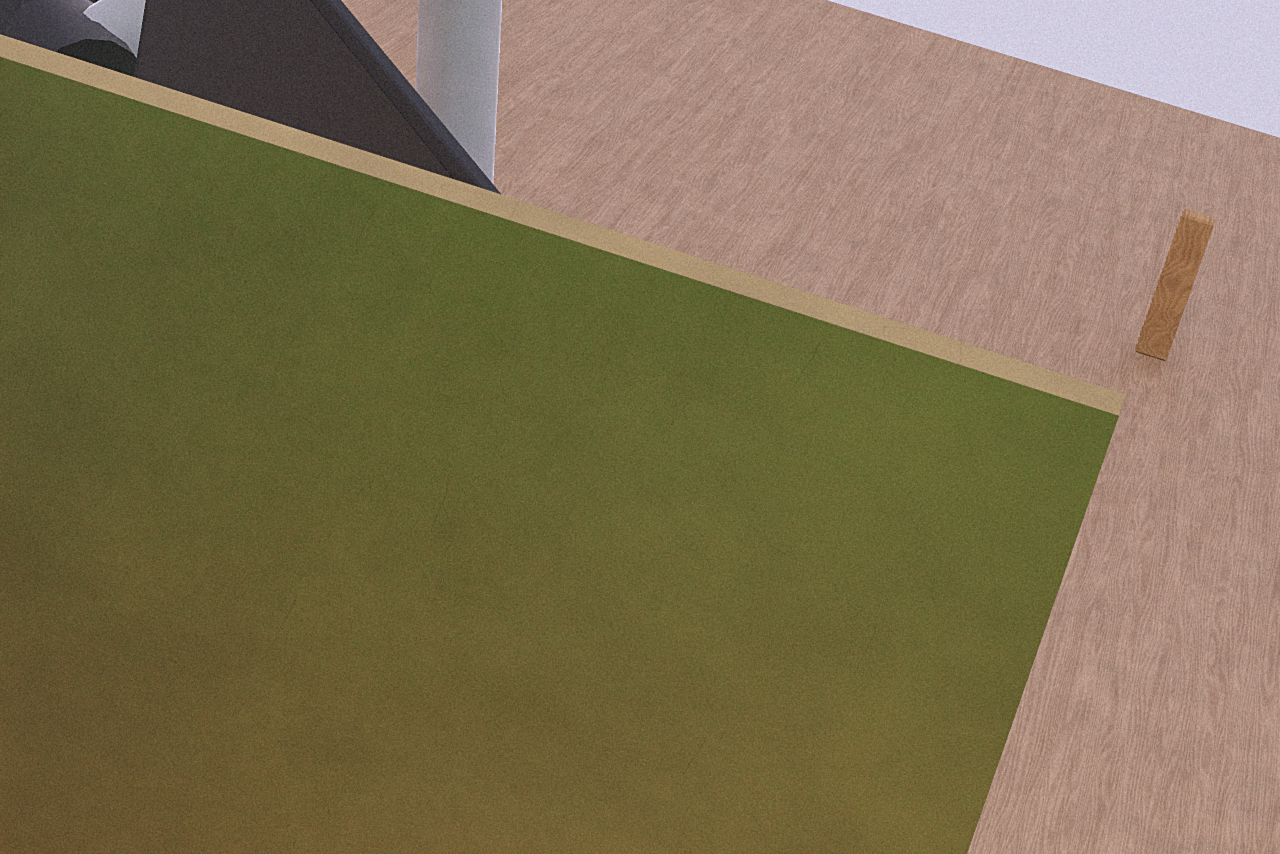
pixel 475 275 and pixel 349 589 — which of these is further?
pixel 349 589

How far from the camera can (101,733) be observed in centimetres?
101.6

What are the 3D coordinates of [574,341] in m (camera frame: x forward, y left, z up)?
(0.904, 0.022, 0.029)

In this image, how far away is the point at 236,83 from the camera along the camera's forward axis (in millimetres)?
1390

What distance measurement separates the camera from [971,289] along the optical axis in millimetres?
4674

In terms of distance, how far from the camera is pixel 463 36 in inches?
73.84

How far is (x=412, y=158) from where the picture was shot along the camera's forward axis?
1.162 meters

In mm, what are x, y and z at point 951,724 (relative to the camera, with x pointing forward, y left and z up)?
(922, -108, -104)

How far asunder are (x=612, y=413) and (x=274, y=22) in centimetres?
50.1

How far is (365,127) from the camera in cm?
121.5

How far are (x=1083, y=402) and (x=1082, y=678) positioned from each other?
2.681 metres

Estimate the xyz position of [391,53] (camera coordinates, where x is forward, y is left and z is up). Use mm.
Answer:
(5083, 477, 717)

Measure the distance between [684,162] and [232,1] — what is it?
354.1 centimetres

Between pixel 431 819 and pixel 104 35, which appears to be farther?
pixel 104 35

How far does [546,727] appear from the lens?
96.4 cm

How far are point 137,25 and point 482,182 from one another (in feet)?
2.322

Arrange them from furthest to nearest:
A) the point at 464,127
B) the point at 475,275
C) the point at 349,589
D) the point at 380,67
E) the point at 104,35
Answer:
the point at 464,127, the point at 104,35, the point at 380,67, the point at 349,589, the point at 475,275

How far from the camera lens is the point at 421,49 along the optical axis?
189.5cm

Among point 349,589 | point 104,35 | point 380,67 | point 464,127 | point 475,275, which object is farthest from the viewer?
point 464,127

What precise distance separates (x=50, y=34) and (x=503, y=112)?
3237 millimetres

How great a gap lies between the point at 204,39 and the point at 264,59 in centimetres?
10.7

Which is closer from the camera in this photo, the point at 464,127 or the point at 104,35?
the point at 104,35

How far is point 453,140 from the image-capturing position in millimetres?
1135
